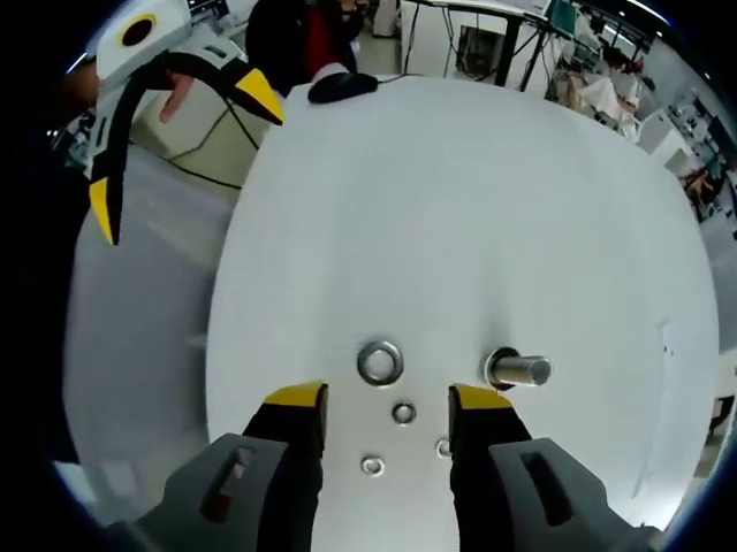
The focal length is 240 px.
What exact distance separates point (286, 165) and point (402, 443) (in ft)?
1.002

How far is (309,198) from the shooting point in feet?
0.761

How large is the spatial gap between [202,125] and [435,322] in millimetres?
2593

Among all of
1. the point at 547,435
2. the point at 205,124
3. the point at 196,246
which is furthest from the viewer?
the point at 205,124

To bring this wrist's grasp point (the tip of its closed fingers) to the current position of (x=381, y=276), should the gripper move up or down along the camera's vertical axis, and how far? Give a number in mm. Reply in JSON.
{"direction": "up", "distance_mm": 65}

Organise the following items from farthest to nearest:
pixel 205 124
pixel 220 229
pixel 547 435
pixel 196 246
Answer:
pixel 205 124
pixel 220 229
pixel 196 246
pixel 547 435

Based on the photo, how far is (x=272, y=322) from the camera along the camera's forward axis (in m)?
0.195

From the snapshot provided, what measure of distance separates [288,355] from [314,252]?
0.305 feet

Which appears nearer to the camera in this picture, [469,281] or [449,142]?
[469,281]

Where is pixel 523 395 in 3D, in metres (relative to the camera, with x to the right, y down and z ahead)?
(0.122, 0.095, 0.161)

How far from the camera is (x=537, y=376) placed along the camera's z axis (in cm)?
10.8

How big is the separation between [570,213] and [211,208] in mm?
413

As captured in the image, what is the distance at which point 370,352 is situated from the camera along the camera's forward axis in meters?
0.182

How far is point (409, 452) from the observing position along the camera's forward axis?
155 mm

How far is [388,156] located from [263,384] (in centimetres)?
25.7

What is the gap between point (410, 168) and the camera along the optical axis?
0.236 metres

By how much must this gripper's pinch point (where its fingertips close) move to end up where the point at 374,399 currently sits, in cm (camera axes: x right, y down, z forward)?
(-0.5, 2.9, 4.5)

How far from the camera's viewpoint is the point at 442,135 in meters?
0.251

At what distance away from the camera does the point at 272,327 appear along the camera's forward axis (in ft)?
0.636

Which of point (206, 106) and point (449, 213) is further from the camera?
point (206, 106)

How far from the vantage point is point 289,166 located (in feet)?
0.820

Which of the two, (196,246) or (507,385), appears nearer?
(507,385)

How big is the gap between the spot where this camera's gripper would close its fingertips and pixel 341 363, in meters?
0.064

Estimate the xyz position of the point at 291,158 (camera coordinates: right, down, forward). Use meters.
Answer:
(-0.101, -0.148, 0.254)

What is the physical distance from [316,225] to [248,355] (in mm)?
135

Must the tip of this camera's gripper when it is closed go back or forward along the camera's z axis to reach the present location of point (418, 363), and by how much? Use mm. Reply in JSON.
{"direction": "forward", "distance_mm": 52}

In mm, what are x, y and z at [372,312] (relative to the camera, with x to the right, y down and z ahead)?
(-3, 25, 192)
